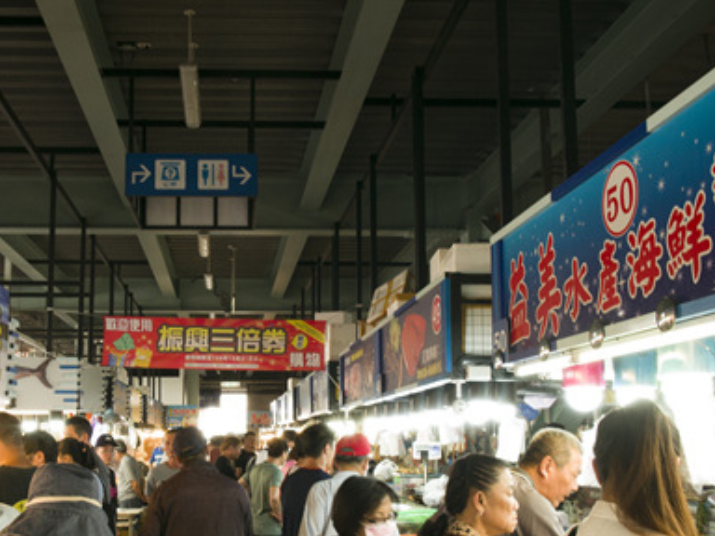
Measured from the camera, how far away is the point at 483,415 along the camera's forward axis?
6337 millimetres

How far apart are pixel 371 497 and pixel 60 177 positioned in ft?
30.1

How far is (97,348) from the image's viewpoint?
737 inches

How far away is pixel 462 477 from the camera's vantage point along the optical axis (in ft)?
10.2

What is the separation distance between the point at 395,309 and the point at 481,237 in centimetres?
345

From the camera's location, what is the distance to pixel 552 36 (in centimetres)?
785

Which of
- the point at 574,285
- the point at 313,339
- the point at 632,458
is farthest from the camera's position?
the point at 313,339

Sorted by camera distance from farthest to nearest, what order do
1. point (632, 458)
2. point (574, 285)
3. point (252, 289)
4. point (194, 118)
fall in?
point (252, 289)
point (194, 118)
point (574, 285)
point (632, 458)

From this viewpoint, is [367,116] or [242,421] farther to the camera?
[242,421]

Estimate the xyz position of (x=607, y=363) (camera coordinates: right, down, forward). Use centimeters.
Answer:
(153, 63, 537)

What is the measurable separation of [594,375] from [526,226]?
3.30 ft

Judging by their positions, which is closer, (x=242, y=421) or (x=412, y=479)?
(x=412, y=479)

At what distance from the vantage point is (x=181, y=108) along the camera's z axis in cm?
924

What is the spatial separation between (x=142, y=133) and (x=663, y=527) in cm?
809

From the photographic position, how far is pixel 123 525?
8742 millimetres

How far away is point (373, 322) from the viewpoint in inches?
387

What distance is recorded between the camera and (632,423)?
2.29m

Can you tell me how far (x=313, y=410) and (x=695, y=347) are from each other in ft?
39.8

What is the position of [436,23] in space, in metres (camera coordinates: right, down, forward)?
(0.63, -2.11, 7.59)

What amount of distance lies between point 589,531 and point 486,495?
805 millimetres

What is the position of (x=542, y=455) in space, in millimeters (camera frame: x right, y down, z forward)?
(900, 954, 4168)

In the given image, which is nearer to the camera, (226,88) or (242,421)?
(226,88)

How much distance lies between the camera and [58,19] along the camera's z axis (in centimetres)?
612
